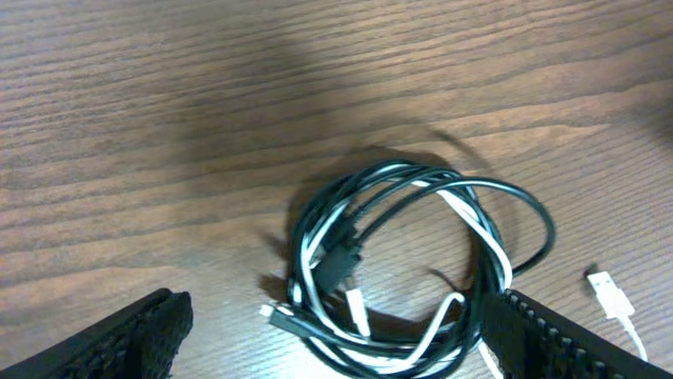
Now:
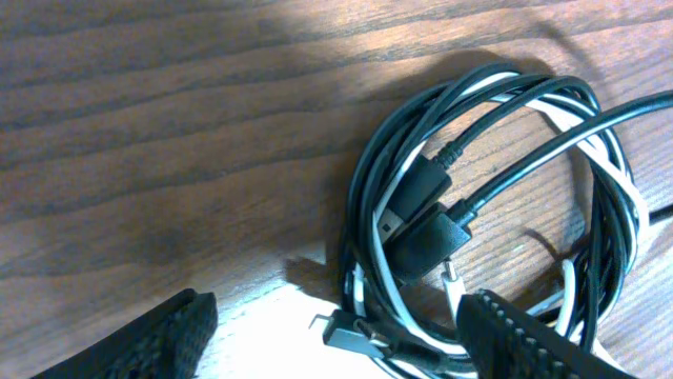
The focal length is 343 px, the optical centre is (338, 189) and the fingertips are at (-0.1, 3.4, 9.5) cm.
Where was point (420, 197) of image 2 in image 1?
[336, 237]
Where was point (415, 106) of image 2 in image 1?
[336, 184]
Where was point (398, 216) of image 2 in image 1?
[325, 249]
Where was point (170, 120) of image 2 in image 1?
[201, 188]
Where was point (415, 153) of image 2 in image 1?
[338, 212]
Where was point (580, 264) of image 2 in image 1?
[469, 299]
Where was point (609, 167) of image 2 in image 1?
[475, 227]
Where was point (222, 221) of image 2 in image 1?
[222, 246]
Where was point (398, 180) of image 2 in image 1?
[326, 227]
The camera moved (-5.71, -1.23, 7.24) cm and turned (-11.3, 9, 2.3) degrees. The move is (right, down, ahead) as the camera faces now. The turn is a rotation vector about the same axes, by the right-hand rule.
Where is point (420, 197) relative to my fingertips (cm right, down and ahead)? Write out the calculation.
In image 1: (336, 237)
Lens distortion: small
Corrected for the turn = (336, 237) rotated by (11.3, -9, -2.3) degrees = (282, 170)
Parallax in x = 282 - 420 = -138 px
Pixels from centre = 282 - 338 = -56 px
Depth = (focal length * move right - pixels from centre * move ahead) / parallax = (343 * (-5.71) - (-56) * 7.24) / (-138) = (-1958.53 - (-405.44)) / (-138) = -1553.09 / (-138) = 11.3 cm
Right of the camera = (x - centre x) * depth / focal length = (420 - 338) * 11.3 / 343 = 2.7 cm
Down from the camera = (y - centre y) * depth / focal length = (197 - 189) * 11.3 / 343 = 0.3 cm
From the fingertips = (right, down, depth) - fingertips = (2.7, 0.3, 11.3) - (-0.1, 3.4, 9.5) = (2.8, -3.1, 1.8) cm
Would the fingertips close on that exact spot? no
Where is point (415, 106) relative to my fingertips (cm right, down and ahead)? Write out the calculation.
In image 1: (336, 184)
Lens distortion: small
Corrected for the turn = (336, 184) rotated by (11.3, -9, -2.3) degrees = (279, 116)
Parallax in x = 279 - 415 = -136 px
Pixels from centre = 279 - 338 = -59 px
Depth = (focal length * move right - pixels from centre * move ahead) / parallax = (343 * (-5.71) - (-59) * 7.24) / (-136) = (-1958.53 - (-427.16)) / (-136) = -1531.37 / (-136) = 11.3 cm
Right of the camera = (x - centre x) * depth / focal length = (415 - 338) * 11.3 / 343 = 2.5 cm
Down from the camera = (y - centre y) * depth / focal length = (106 - 189) * 11.3 / 343 = -2.7 cm
From the fingertips = (right, down, depth) - fingertips = (2.5, -2.7, 11.3) - (-0.1, 3.4, 9.5) = (2.6, -6.1, 1.8) cm
Would the fingertips close on that exact spot? no
